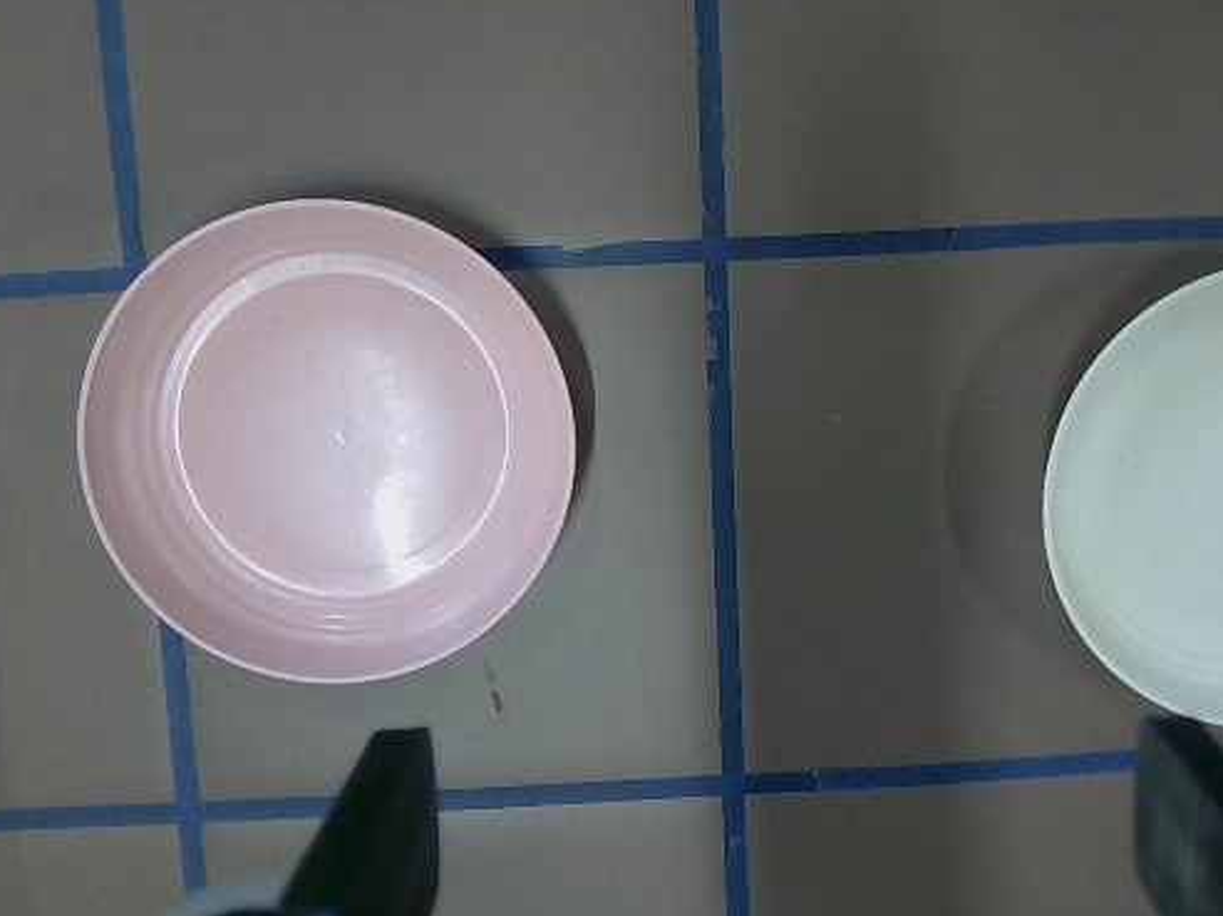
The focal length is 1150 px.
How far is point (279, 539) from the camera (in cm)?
50.0
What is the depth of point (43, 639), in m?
0.506
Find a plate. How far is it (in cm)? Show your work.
Location: (326, 440)
Edges: (151, 265), (500, 614)
Apparent size = sqrt((500 - 151)^2 + (614 - 265)^2) = 494 px
True size: about 20.3 cm
Distance = focal length * true size / apparent size = 1150 * 20.3 / 494 = 47.3 cm
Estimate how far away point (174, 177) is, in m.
0.483
